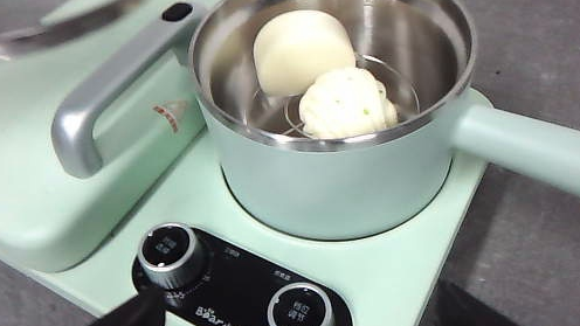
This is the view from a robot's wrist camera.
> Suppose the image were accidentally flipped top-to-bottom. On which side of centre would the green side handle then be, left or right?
right
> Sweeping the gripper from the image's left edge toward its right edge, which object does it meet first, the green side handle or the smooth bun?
the smooth bun
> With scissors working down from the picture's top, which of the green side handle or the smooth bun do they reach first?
the smooth bun
